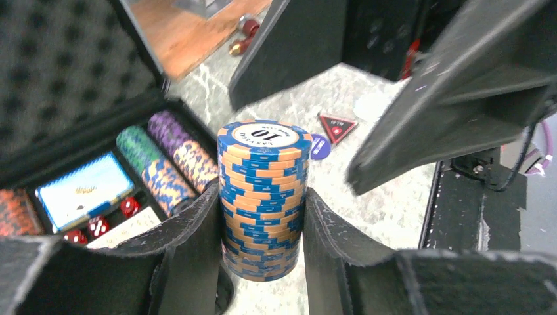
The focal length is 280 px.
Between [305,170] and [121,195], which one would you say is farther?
[121,195]

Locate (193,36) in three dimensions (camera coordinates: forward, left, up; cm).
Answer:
(55.3, 16.5, 24.1)

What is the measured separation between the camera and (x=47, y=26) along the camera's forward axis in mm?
340

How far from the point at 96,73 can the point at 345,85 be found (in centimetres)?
40.0

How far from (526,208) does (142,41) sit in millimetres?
597

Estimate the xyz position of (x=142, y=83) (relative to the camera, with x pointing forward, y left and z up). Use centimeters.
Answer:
(40.1, 19.2, 10.8)

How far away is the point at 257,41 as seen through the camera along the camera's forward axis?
0.406 ft

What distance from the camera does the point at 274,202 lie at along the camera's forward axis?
0.110 m

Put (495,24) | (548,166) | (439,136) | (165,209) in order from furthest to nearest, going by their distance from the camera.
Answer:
1. (548,166)
2. (165,209)
3. (439,136)
4. (495,24)

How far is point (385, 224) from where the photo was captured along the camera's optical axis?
1.246 ft

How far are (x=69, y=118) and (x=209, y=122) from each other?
0.183 meters

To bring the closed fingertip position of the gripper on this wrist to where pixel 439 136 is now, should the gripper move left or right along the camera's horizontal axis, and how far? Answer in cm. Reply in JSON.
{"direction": "right", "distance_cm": 6.3}

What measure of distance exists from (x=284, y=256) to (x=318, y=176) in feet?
0.961

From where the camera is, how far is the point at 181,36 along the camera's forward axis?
549 millimetres

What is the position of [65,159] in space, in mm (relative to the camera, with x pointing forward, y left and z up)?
(346, 262, -1)

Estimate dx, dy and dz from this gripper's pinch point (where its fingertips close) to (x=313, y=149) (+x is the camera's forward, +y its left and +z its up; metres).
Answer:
(0.285, -0.061, 0.032)

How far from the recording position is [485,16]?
0.077 metres

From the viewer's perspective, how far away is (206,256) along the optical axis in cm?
9.4

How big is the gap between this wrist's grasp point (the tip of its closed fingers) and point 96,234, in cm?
26.7

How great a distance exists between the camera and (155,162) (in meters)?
0.347

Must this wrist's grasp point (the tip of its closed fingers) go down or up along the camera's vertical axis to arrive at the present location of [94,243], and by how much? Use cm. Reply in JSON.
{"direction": "down", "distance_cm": 7.5}

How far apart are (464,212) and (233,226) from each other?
401 millimetres

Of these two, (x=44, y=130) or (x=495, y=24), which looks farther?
(x=44, y=130)

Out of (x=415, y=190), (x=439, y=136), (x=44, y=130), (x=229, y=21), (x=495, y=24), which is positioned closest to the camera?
(x=495, y=24)

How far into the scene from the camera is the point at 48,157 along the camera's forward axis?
1.101 feet

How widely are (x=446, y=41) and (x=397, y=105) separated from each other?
23 millimetres

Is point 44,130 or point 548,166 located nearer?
point 44,130
